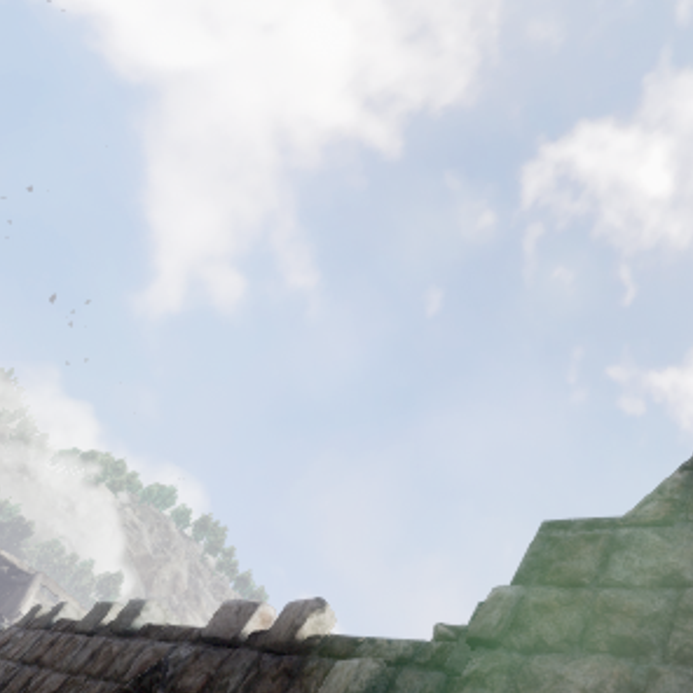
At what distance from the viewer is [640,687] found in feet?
9.30

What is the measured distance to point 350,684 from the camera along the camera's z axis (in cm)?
452

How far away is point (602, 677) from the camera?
9.83ft

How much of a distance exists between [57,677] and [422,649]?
5219 millimetres

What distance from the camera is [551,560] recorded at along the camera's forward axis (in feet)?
12.5

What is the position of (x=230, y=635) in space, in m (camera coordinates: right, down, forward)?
(-0.82, 2.25, 6.10)

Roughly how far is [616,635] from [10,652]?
911 centimetres

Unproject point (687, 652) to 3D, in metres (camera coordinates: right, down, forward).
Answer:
(1.35, 1.21, 2.81)

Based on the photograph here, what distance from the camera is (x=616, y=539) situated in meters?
3.58

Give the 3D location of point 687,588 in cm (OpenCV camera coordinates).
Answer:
(147, 105, 305)

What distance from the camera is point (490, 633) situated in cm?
360

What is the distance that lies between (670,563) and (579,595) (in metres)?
0.47

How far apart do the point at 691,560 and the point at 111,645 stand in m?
6.32

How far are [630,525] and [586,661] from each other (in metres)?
0.76

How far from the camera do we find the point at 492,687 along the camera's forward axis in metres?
3.39

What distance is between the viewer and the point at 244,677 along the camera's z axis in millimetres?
5614

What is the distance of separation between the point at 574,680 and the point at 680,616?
1.70ft

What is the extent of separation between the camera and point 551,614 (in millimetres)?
3494
